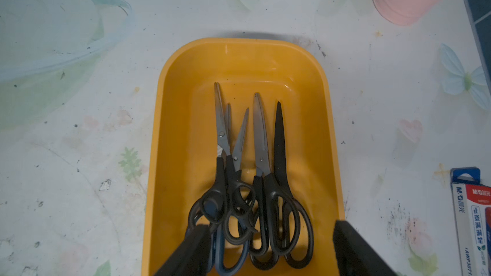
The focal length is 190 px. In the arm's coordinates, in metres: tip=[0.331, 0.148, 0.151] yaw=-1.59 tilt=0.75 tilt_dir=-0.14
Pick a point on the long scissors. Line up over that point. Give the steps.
Long scissors: pixel (267, 186)
Where the gripper would land: (255, 204)
Gap right in the picture ≈ 0.013 m
Gap up in the picture ≈ 0.015 m
Picture right, in the arm's axes = (cos(yaw), sin(yaw)) = (cos(-1.59), sin(-1.59)) = (-0.019, -1.000)
Picture up, in the arm's axes = (-sin(yaw), cos(yaw)) = (1.000, -0.019)
Move = gap right × picture right + gap up × picture up = 0.013 × (-0.019, -1.000) + 0.015 × (1.000, -0.019) = (0.015, -0.013) m
Target = tip + move = (0.331, 0.148) + (0.015, -0.013) = (0.346, 0.135) m
Distance to move = √(0.015² + (-0.013)²) = 0.01985 m
Already lined up (within 0.02 m)? 0.01985 < 0.02, so yes
